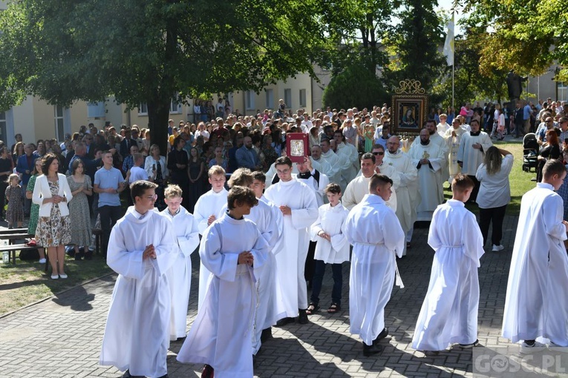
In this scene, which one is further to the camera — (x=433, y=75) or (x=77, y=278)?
(x=433, y=75)

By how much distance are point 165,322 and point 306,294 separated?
250cm

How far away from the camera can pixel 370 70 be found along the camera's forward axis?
146 feet

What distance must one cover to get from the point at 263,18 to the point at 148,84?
3.42 meters

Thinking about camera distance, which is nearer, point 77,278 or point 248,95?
point 77,278

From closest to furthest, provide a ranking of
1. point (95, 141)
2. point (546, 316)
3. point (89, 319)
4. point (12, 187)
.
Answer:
point (546, 316)
point (89, 319)
point (12, 187)
point (95, 141)

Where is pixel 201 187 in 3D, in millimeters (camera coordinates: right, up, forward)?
(-1865, 42, 18062)

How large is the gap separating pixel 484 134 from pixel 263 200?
433 inches

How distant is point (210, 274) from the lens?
8.74m

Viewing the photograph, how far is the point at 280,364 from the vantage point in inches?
322

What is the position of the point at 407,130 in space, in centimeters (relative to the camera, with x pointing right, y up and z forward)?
(281, 132, 1806)

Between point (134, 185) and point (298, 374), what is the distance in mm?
2443

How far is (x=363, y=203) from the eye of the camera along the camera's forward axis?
8.51 metres

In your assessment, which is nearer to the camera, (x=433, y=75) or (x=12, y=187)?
(x=12, y=187)

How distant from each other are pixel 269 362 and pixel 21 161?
12329 millimetres

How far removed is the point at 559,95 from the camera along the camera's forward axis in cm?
6109

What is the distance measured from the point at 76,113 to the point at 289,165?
2416 cm

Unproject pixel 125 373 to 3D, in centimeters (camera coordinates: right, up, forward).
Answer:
(-156, -181, 782)

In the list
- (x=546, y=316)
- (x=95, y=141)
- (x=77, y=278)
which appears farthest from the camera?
(x=95, y=141)

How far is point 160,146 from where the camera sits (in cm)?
2106

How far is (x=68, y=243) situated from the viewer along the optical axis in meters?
12.8

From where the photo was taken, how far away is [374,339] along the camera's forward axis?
8.36 meters

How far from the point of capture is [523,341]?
8312 mm
